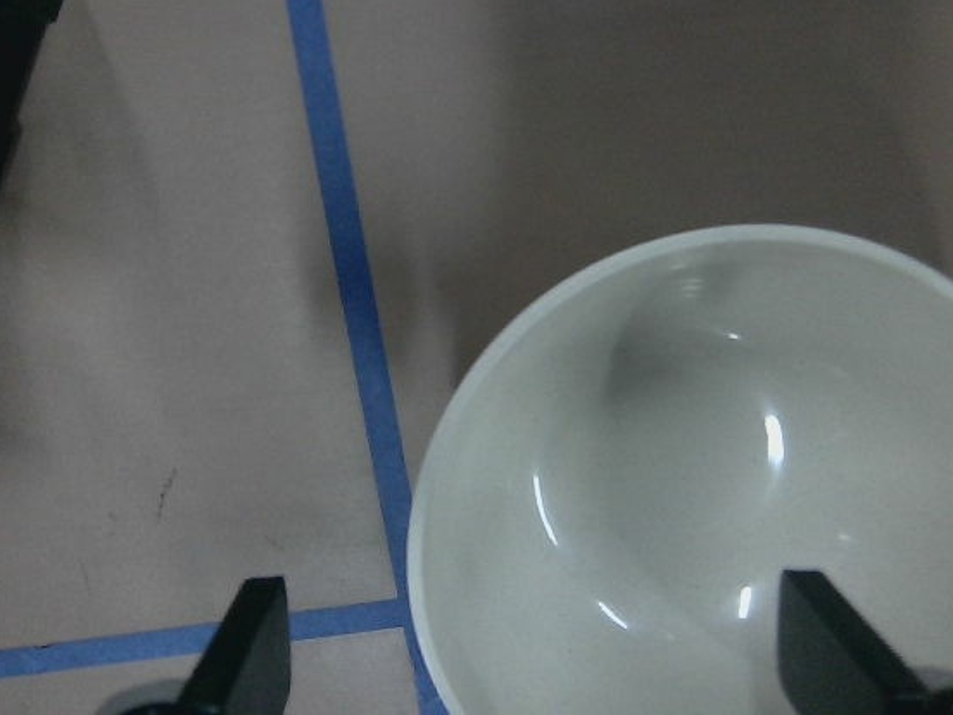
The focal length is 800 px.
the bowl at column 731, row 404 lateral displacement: Right: 67 millimetres
